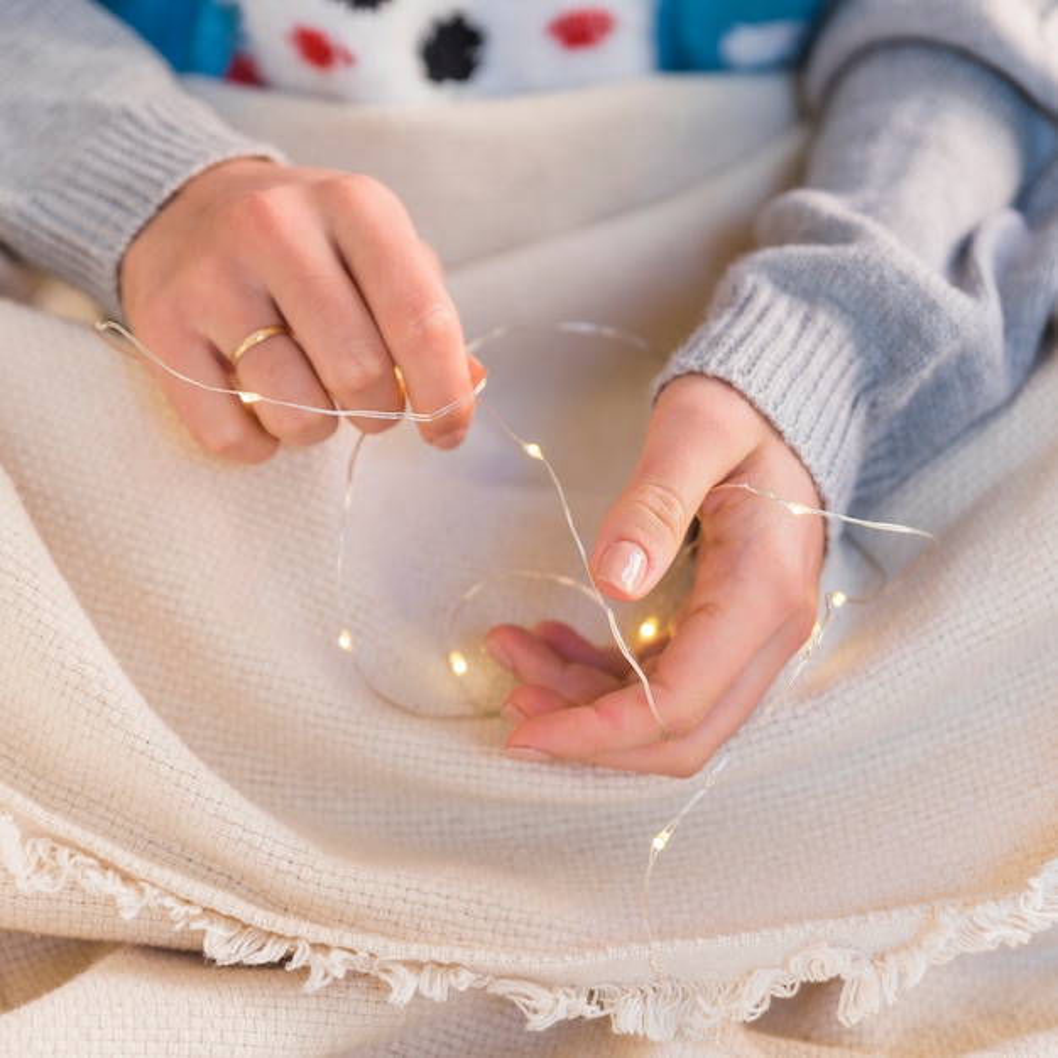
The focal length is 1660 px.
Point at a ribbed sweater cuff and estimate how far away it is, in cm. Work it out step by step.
Pixel: (125, 186)
Edge pixels: (41, 264), (210, 112)
Size in the image = √((210 − 41)² + (264 − 112)²) = 227 px
True size ≈ 6.8 cm
Depth = focal length × true size ÷ size in the image = 1660 × 6.8 ÷ 227 = 49.7 cm
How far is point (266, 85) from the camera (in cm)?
55.6
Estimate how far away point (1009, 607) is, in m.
0.442
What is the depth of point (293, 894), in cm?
42.3
